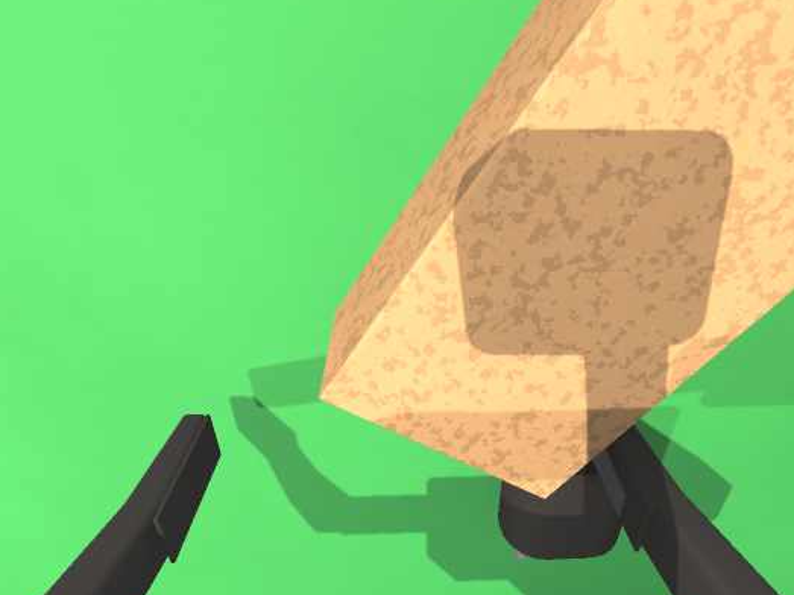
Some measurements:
Query: Check the wrist cam and decide if the hand goes up or down to aim at the box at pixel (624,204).
Result: up
Query: Would a move to the left bring the gripper in line with the plug?
Result: no
Query: Along the approach axis only, how far from the fingertips to the spot at pixel (293,445)?
Result: 1.7 cm
Query: how far ahead along the gripper direction is the spot at pixel (676,437)
Result: 1.8 cm
